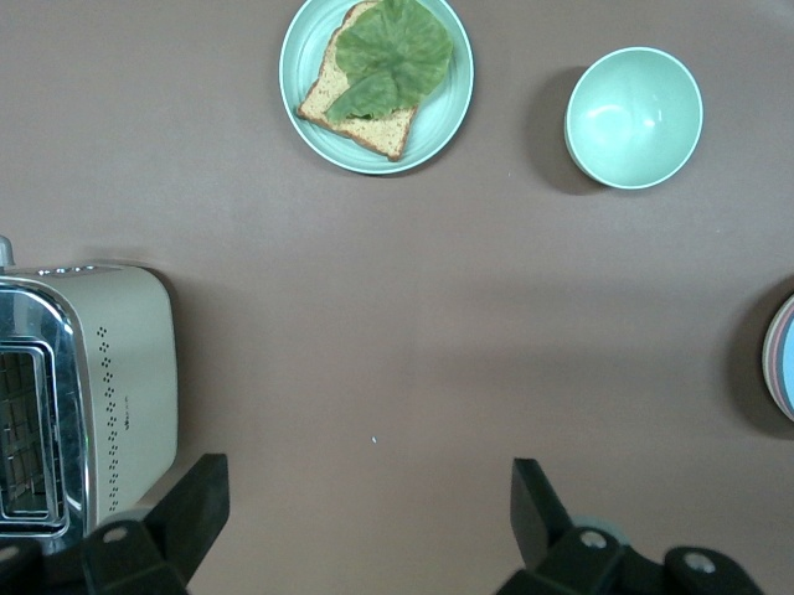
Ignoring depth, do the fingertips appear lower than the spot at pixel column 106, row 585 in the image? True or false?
false
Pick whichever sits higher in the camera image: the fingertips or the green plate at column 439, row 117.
the green plate at column 439, row 117
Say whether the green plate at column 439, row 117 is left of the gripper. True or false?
false
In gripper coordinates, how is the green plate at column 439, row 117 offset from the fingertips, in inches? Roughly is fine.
2 in right / 9 in up / 14 in forward
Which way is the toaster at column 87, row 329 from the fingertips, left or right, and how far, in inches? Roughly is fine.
10 in left
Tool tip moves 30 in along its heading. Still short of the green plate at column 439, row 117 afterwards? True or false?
false
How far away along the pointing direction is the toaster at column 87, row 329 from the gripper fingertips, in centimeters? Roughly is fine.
22 cm
